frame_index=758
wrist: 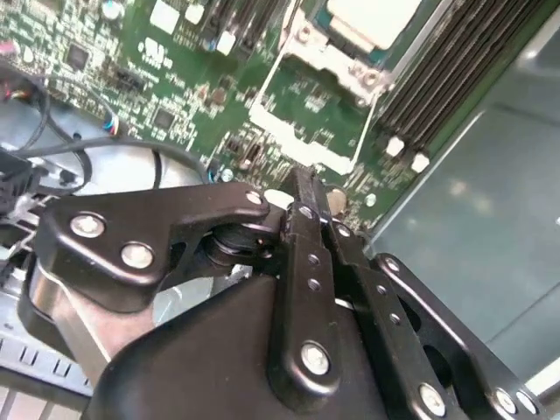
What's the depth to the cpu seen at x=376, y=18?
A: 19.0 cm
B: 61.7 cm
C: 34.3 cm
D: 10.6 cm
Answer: A: 19.0 cm
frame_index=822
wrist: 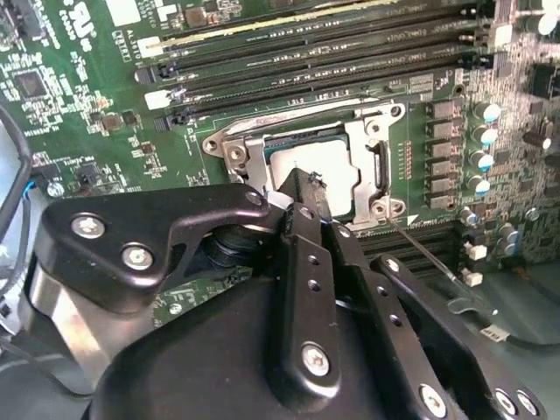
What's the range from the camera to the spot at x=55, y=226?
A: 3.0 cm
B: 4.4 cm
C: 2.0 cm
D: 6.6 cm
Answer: D: 6.6 cm
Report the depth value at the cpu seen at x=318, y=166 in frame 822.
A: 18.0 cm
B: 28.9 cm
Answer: A: 18.0 cm
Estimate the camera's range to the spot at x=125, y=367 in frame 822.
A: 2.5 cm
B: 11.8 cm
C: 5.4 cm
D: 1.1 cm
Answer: C: 5.4 cm
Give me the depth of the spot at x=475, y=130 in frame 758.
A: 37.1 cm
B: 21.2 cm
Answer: B: 21.2 cm
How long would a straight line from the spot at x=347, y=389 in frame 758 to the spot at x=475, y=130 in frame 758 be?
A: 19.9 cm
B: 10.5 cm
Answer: A: 19.9 cm
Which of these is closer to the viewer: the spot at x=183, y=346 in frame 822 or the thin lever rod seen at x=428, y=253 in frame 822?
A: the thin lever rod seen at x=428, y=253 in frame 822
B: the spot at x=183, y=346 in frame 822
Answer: B: the spot at x=183, y=346 in frame 822
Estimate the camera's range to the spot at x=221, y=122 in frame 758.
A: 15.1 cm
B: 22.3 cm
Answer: B: 22.3 cm
